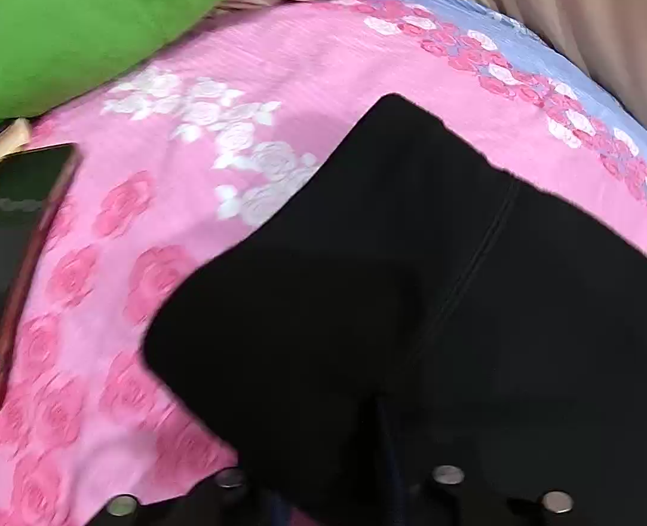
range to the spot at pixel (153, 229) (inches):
6.5
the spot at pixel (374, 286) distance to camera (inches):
5.6
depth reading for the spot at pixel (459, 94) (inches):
10.2
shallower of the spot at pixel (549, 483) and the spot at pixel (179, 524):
spot at pixel (179, 524)
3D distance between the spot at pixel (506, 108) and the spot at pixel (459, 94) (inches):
1.7
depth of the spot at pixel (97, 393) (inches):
4.8
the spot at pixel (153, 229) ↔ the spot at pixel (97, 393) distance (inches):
3.2
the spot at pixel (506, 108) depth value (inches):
10.3
